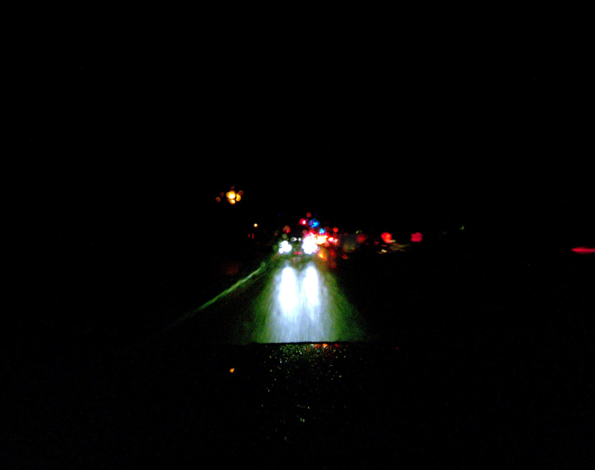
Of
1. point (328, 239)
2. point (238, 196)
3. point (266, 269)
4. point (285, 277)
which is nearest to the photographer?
point (285, 277)

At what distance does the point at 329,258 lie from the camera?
1508 centimetres

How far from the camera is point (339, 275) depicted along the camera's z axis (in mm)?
8606

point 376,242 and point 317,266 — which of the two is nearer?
point 317,266

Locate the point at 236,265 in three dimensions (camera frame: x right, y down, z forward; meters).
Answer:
(-3.51, 1.58, 11.80)

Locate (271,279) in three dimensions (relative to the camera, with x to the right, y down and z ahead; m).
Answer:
(-1.08, 1.66, 8.21)

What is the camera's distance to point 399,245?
12.0m

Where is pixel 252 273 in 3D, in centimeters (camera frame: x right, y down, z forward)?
(-198, 154, 894)

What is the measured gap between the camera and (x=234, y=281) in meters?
7.31

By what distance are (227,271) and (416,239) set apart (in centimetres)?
1047

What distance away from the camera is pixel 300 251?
14106 millimetres

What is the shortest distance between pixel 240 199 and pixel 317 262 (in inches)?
483

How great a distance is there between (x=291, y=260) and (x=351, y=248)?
13.9 m

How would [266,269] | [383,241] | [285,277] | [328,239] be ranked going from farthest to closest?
[328,239] > [383,241] > [266,269] > [285,277]

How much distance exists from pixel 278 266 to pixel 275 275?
8.40ft

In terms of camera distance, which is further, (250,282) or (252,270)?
(252,270)

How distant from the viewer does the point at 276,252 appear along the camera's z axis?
19.5 m

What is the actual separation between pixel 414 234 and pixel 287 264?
292 inches

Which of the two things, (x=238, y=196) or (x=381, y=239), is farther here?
(x=238, y=196)

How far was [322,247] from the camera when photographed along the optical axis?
26560 millimetres

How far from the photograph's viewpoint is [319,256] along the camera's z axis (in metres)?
16.9

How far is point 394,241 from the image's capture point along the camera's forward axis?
12.1m

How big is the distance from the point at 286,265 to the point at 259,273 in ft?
8.90
